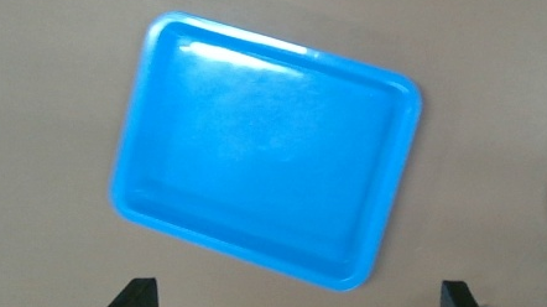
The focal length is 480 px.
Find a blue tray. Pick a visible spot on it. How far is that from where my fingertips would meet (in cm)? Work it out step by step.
Where the fingertips would meet: pixel (299, 306), depth ≈ 16.4 cm
Blue tray: pixel (264, 150), depth ≈ 59.4 cm
Forward = object depth - fingertip depth = 59.4 - 16.4 = 43.0 cm
Right of the fingertips ≈ -7.0 cm
Down from the fingertips ≈ -3.1 cm
Straight-line distance = sqrt(forward^2 + right^2 + down^2) = sqrt(43.0^2 + (-7.0)^2 + (-3.1)^2) = 43.7 cm
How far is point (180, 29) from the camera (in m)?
0.575
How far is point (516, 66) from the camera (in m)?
0.555
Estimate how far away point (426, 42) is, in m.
0.564
